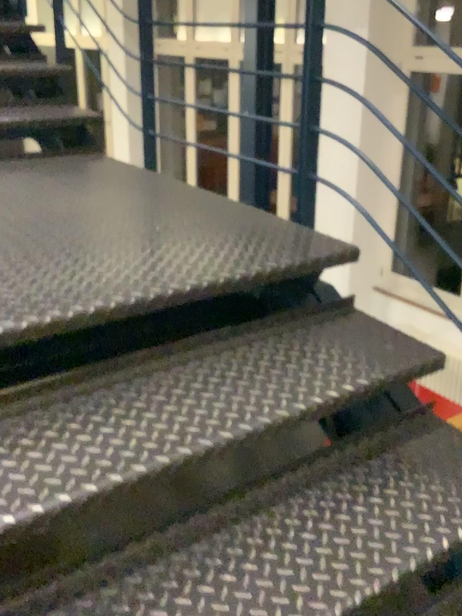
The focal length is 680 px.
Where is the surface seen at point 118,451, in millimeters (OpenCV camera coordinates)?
(-193, 245, 1190)

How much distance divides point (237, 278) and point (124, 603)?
2.36ft

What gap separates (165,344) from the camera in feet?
5.42

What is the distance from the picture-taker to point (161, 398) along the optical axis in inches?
54.0

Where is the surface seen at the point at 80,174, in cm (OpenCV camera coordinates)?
(-56, -50, 252)

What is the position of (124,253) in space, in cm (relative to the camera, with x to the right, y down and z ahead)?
(-26, -13, 166)

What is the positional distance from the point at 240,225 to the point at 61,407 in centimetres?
78

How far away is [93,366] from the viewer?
1.55 meters

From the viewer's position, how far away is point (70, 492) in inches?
44.0

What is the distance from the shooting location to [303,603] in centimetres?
111

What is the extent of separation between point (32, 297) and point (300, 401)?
585 millimetres

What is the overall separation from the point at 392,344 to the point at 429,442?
0.77 ft

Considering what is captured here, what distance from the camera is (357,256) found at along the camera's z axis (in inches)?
71.5

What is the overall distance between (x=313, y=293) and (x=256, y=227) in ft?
0.80

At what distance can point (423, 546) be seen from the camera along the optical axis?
1.25 meters

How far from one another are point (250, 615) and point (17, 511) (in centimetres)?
40

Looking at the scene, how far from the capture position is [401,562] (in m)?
1.21

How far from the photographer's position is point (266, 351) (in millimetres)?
1590
